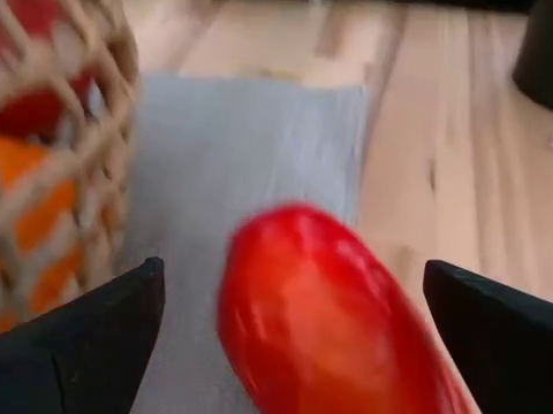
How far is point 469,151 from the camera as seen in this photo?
22.8cm

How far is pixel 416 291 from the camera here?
16.9cm

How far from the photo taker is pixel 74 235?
10.5 centimetres

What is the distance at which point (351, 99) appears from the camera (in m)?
0.258

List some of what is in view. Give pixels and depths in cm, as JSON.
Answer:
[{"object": "red fruit", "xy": [332, 316], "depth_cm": 10.2}]

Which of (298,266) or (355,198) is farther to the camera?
(355,198)

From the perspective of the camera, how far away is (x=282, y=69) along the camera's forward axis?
279 millimetres

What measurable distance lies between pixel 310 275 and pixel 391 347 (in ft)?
0.094

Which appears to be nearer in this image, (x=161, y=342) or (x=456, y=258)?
(x=161, y=342)

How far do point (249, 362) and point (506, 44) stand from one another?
33.2 cm

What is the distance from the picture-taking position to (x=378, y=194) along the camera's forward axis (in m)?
0.205

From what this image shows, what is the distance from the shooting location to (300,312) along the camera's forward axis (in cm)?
10.2

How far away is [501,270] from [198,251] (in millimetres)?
143

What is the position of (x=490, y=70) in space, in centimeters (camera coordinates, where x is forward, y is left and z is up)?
(28.3, -16.1, 10.3)

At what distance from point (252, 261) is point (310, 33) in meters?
0.260

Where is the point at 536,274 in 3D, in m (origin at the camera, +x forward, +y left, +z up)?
(0.176, -0.121, -0.031)

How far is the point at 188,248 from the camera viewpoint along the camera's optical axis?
178mm

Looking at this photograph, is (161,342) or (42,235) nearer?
(42,235)
